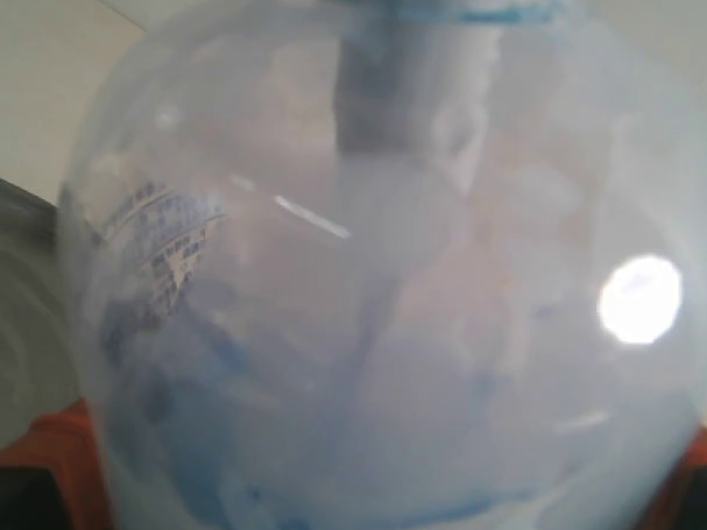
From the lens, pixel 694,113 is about 41.3 centimetres away.
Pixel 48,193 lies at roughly 30.4 centimetres from the camera.
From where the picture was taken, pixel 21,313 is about 24.0 centimetres away.
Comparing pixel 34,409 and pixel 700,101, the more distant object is pixel 700,101.
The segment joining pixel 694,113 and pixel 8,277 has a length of 44.1 centimetres.
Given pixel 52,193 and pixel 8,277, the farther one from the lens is pixel 52,193.
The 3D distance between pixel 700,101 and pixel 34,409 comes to 43.5 centimetres.
